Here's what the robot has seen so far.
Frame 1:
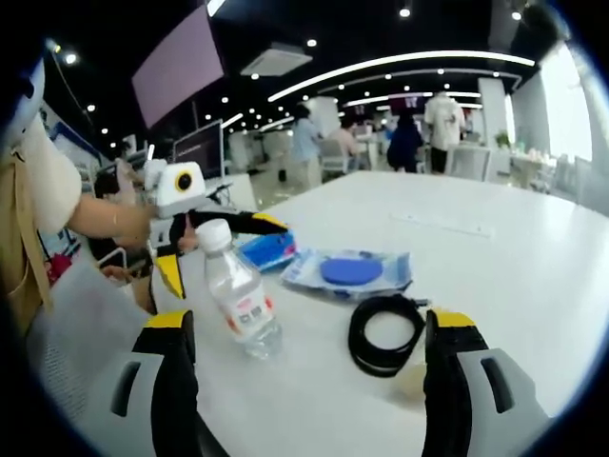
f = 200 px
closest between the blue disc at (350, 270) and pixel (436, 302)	Pixel (436, 302)
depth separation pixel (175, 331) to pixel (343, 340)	151 mm
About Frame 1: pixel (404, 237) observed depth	417 mm
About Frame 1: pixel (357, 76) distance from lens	4117 mm
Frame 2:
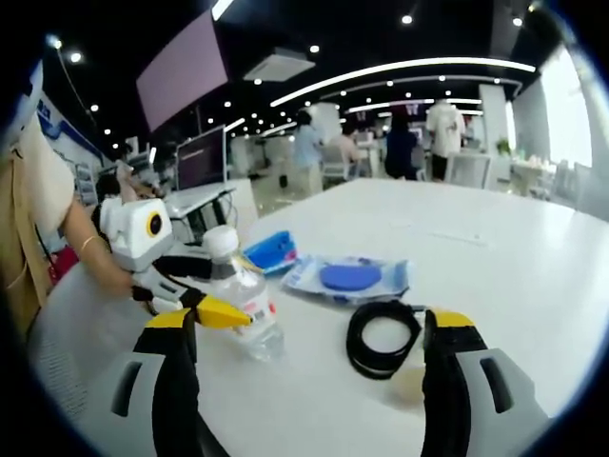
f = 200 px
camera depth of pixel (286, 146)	5006 mm
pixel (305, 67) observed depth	2680 mm
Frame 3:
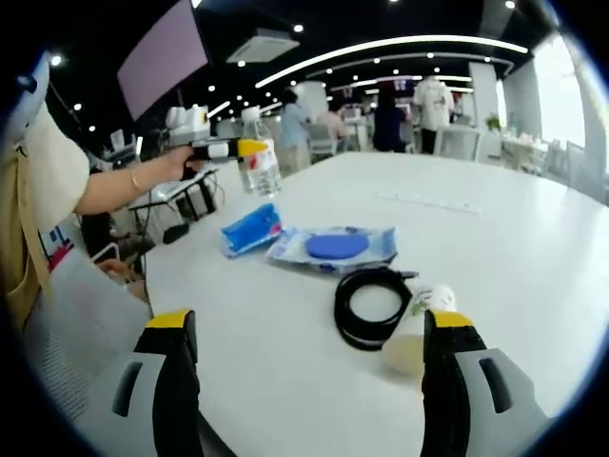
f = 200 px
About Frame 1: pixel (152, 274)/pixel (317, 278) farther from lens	Pixel (152, 274)
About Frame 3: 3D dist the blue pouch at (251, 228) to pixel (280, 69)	5160 mm
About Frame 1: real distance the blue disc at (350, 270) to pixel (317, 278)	58 mm
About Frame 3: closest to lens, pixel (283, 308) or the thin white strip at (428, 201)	Pixel (283, 308)
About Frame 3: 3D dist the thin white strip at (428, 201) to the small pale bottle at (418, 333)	413 mm
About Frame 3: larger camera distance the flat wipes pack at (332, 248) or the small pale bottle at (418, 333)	The flat wipes pack
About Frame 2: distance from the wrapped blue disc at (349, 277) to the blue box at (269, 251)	180 mm
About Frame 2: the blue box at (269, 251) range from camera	422 mm
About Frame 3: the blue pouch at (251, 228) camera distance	413 mm
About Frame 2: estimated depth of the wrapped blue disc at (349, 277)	334 mm
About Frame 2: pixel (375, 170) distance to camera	3702 mm
